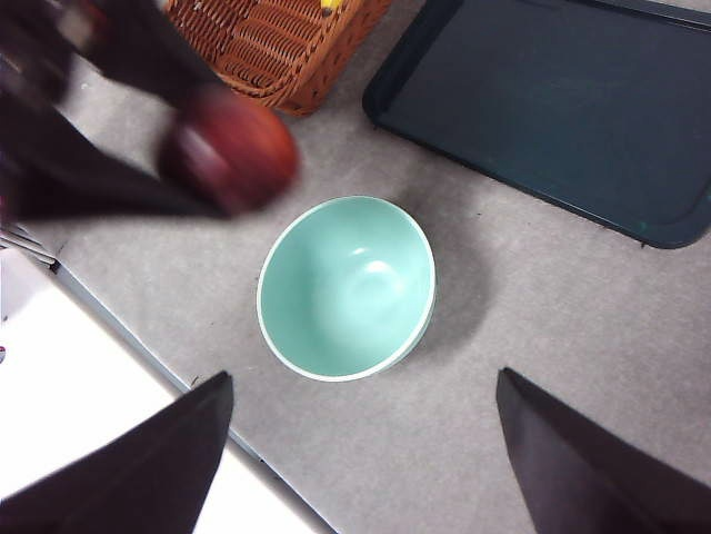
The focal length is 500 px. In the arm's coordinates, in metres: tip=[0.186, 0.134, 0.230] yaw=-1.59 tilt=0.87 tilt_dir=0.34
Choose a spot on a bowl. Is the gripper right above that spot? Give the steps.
Bowl: at (347, 287)
Spot straight below the gripper: (496, 451)
Gap right in the picture ≈ -0.095 m
Gap up in the picture ≈ 0.113 m
Picture right, in the arm's axes = (cos(yaw), sin(yaw)) = (cos(-1.59), sin(-1.59)) = (-0.019, -1.000)
Picture up, in the arm's axes = (-sin(yaw), cos(yaw)) = (1.000, -0.019)
Move = gap right * picture right + gap up * picture up = -0.095 * (-0.019, -1.000) + 0.113 * (1.000, -0.019) = (0.115, 0.093) m
Goal = tip + move = (0.186, 0.134) + (0.115, 0.093) = (0.301, 0.227) m
Distance to move = sqrt(0.115^2 + 0.093^2) = 0.148 m
Lined up (within 0.02 m)? 0.148 >= 0.02, so no
